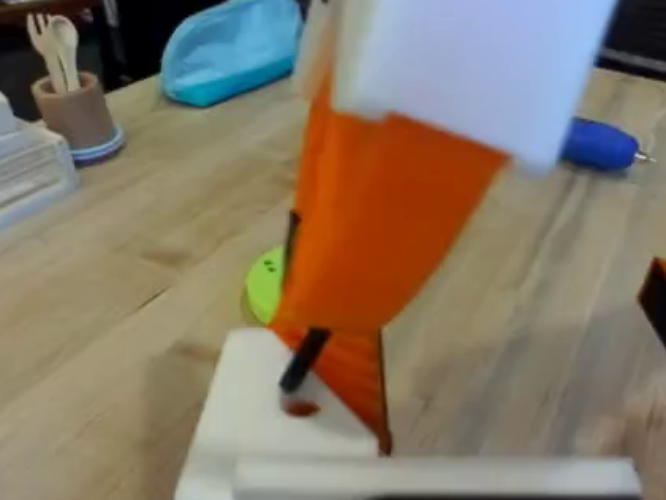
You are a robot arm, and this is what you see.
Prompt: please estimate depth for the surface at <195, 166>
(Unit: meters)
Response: 0.581 meters.

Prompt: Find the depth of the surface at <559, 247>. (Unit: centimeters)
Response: 48.4 centimeters.

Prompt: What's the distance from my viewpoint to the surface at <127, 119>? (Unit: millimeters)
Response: 662 millimeters.

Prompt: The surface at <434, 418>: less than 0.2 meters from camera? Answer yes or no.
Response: No.

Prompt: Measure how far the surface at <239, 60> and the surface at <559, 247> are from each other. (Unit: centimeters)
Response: 44.3 centimeters.

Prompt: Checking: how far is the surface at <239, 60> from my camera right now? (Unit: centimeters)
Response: 71.0 centimeters.

